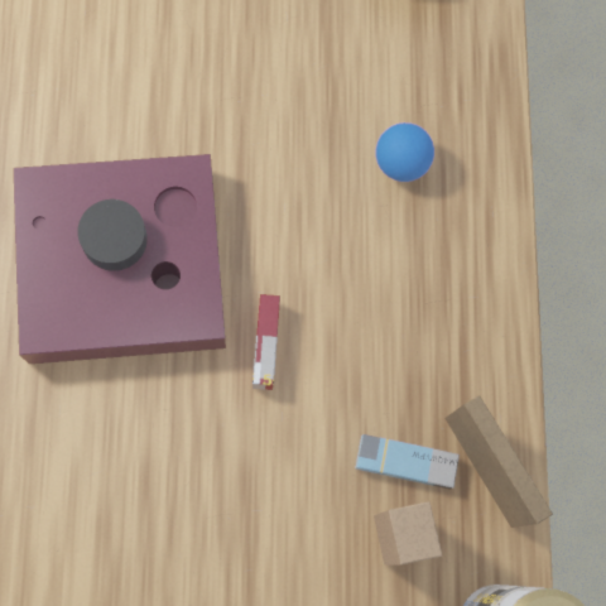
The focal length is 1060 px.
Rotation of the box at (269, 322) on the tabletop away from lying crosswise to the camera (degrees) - 86 deg
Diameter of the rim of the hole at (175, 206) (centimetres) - 3.0 cm
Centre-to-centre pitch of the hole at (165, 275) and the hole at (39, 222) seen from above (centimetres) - 9.6 cm
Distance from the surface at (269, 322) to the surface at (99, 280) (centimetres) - 12.1 cm
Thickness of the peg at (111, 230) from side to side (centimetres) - 4.5 cm
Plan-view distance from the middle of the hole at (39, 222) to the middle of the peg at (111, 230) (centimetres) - 5.4 cm
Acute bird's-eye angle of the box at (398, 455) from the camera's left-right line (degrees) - 12 deg
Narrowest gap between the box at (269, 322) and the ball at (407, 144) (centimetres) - 12.1 cm
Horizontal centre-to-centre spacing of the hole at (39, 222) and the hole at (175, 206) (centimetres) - 9.5 cm
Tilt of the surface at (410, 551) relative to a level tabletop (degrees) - 0 deg
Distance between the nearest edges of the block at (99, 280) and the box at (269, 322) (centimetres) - 2.1 cm
